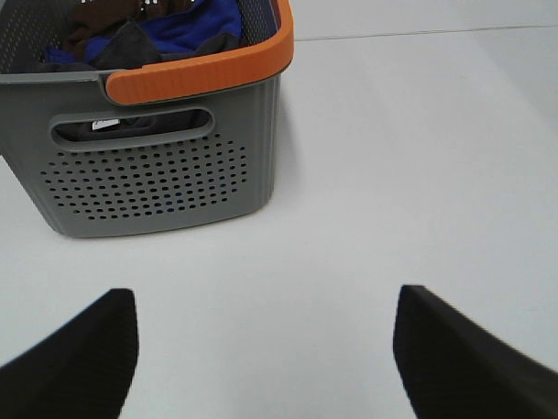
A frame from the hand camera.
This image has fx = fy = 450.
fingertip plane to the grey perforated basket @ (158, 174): 26.9 centimetres
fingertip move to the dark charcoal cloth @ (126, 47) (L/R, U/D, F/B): 13.8 centimetres to the left / 5.3 centimetres up / 40.0 centimetres forward
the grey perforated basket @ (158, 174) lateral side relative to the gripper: left
